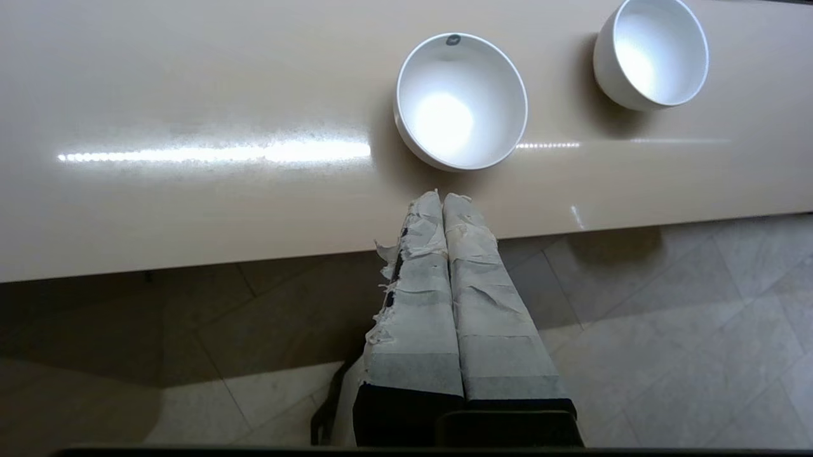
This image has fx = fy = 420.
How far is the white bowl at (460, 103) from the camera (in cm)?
34.9
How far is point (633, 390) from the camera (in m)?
1.519
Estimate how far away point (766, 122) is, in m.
0.522
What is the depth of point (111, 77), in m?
0.321
